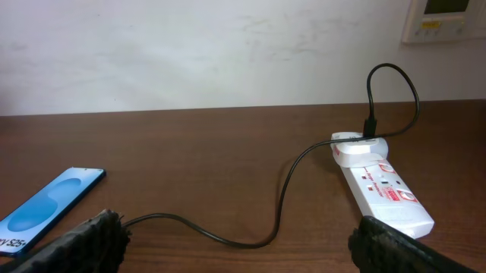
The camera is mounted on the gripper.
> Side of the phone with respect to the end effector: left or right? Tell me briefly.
Left, that's it.
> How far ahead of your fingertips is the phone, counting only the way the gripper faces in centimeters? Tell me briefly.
About 16.9 centimetres along the axis.
